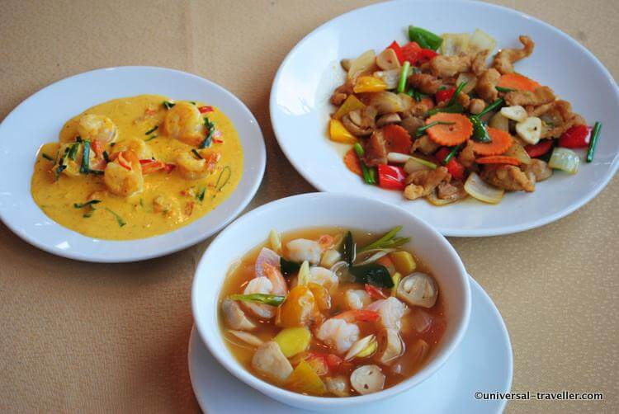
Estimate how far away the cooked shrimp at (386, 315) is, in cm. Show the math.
Endpoints: (375, 301), (401, 329)
True span ~ 2.2 cm
Span in pixels = sqrt((401 - 375)**2 + (329 - 301)**2) = 38 px
Focal length ~ 770 px
Depth = focal length * true span / span in pixels = 770 * 2.2 / 38 = 44.6 cm
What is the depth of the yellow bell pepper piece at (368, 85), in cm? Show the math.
Endpoints: (352, 88), (386, 86)
True span ~ 2.8 cm
Span in pixels = sqrt((386 - 352)**2 + (88 - 86)**2) = 34 px
Depth = focal length * true span / span in pixels = 770 * 2.8 / 34 = 63.4 cm
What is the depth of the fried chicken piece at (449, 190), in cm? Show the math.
Endpoints: (436, 191), (465, 192)
True span ~ 2.2 cm
Span in pixels = sqrt((465 - 436)**2 + (192 - 191)**2) = 29 px
Depth = focal length * true span / span in pixels = 770 * 2.2 / 29 = 58.4 cm
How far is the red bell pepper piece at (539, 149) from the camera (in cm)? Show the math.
Endpoints: (526, 152), (553, 141)
True span ~ 2.3 cm
Span in pixels = sqrt((553 - 526)**2 + (152 - 141)**2) = 29 px
Depth = focal length * true span / span in pixels = 770 * 2.3 / 29 = 61.1 cm
